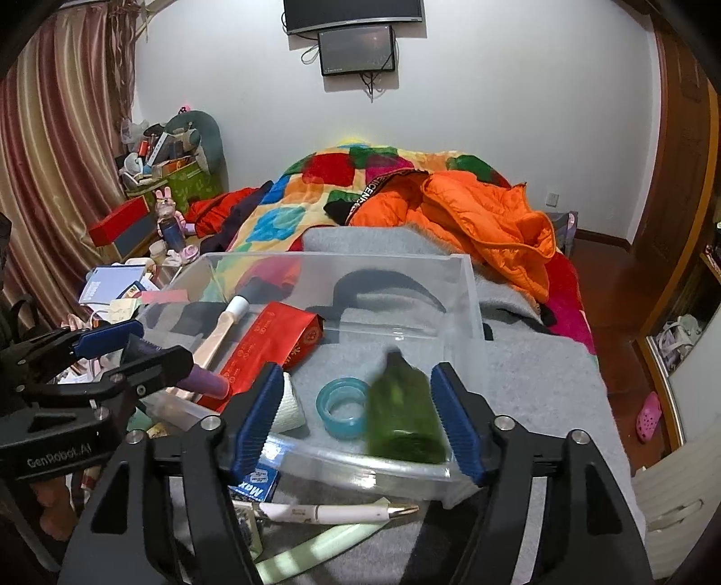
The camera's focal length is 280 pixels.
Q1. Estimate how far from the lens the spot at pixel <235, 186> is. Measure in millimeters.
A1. 1767mm.

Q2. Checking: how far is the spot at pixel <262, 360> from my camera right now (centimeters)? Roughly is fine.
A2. The camera is 21cm from the spot at pixel <262, 360>.

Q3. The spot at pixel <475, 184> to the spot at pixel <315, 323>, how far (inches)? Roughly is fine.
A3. Around 16in, point to point.

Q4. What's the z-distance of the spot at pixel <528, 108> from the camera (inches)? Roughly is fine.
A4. Somewhere near 43in.

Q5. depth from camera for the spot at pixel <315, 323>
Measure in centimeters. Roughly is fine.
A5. Somewhere near 23cm.

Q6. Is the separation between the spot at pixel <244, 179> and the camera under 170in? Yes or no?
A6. yes

